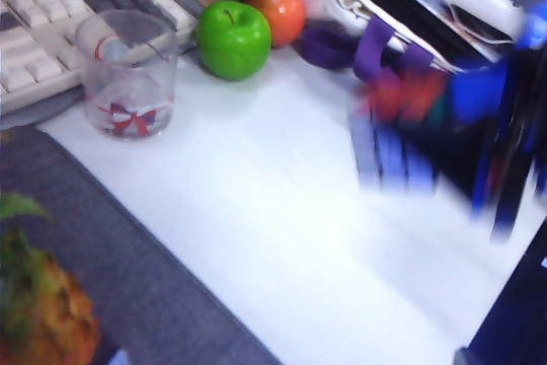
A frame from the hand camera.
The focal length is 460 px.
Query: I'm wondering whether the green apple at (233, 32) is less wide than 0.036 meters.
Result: No.
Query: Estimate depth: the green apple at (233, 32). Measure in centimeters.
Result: Maybe 47 centimeters.
